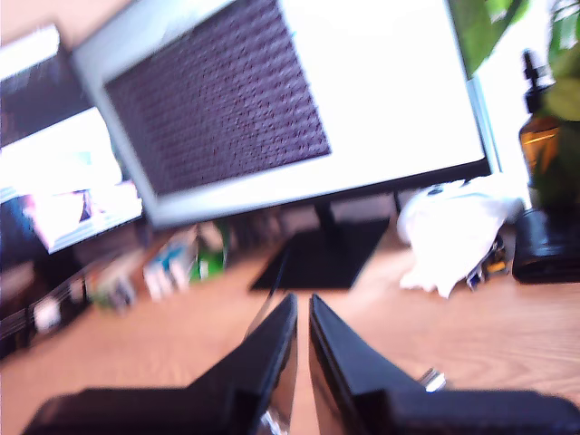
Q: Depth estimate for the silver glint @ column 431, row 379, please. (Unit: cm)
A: 33.8
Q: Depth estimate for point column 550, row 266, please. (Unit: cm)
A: 39.3
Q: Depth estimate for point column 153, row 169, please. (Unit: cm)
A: 65.3
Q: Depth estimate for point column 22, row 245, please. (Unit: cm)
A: 79.3
